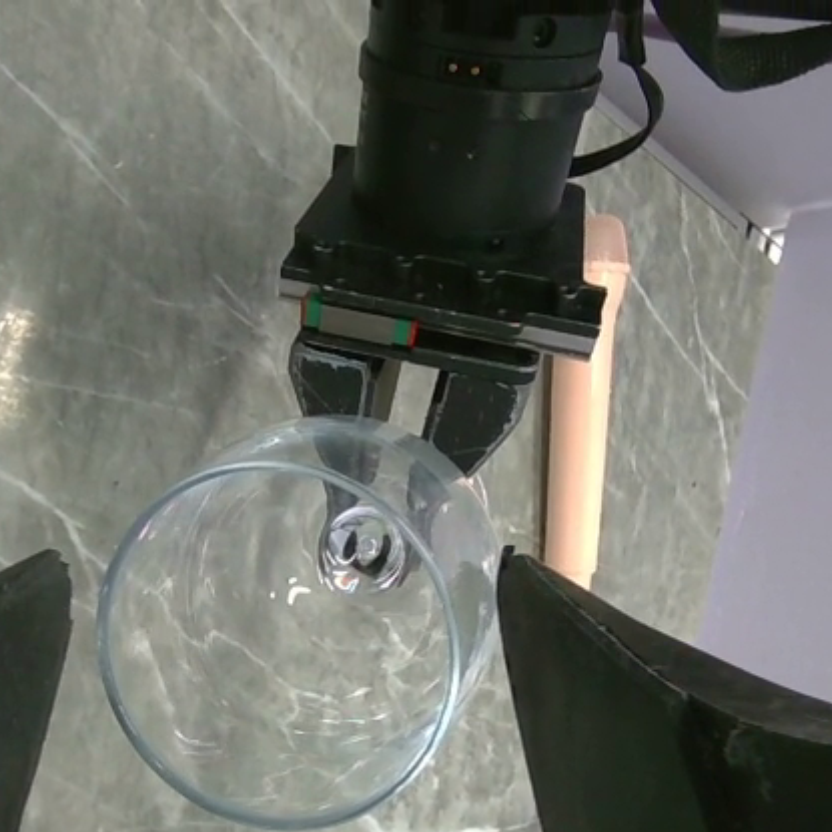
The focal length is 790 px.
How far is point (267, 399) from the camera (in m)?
0.39
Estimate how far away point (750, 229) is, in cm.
62.0
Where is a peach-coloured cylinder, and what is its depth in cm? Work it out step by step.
Position in the image: (582, 385)
Edge pixels: (552, 396), (608, 402)
Size in the image = √((608 − 552)² + (402 − 396)²) = 56 px
Physical size ≈ 3.3 cm
Distance from the camera = focal length × physical size / size in the image = 790 × 3.3 / 56 = 46.6 cm
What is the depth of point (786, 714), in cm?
7.5
